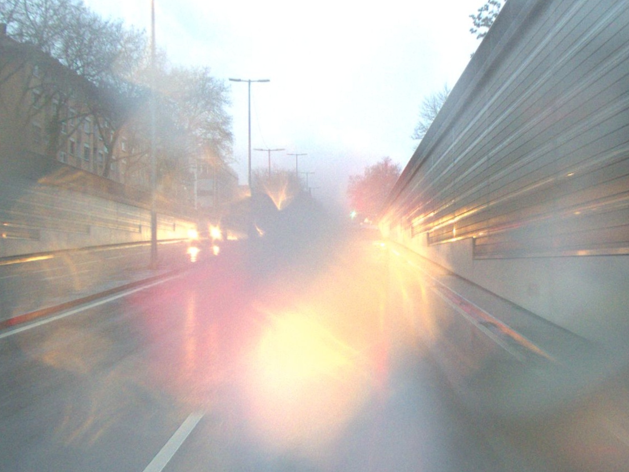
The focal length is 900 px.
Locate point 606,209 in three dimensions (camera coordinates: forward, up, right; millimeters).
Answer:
(10181, 290, 3373)

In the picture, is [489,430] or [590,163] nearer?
[489,430]

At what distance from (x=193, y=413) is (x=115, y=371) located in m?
2.33

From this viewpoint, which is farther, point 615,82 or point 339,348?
point 339,348

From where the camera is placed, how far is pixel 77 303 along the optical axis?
15.9 metres

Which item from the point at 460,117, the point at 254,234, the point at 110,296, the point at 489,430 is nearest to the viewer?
the point at 489,430

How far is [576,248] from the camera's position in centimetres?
1168

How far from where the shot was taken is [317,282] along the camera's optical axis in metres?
24.1

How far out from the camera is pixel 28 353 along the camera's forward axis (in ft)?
35.4

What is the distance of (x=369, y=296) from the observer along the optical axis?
24.4 metres

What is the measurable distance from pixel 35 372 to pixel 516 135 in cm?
949

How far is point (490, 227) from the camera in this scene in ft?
61.2

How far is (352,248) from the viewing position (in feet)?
80.0

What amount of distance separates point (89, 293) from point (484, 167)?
858 centimetres

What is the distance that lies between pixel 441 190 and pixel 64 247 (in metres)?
23.0

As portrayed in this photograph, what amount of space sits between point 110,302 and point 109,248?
3703 centimetres

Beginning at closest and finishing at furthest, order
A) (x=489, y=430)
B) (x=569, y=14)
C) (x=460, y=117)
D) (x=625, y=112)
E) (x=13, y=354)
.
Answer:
(x=489, y=430) → (x=625, y=112) → (x=13, y=354) → (x=569, y=14) → (x=460, y=117)

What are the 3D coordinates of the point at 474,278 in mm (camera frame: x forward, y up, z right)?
(20886, -945, 3753)

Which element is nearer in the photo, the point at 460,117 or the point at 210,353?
the point at 210,353

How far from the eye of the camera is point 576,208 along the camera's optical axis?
37.8 ft

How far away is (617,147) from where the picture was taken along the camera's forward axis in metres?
9.81

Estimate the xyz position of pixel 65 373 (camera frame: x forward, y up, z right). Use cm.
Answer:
(928, -133, -252)

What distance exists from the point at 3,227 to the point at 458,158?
67.8ft
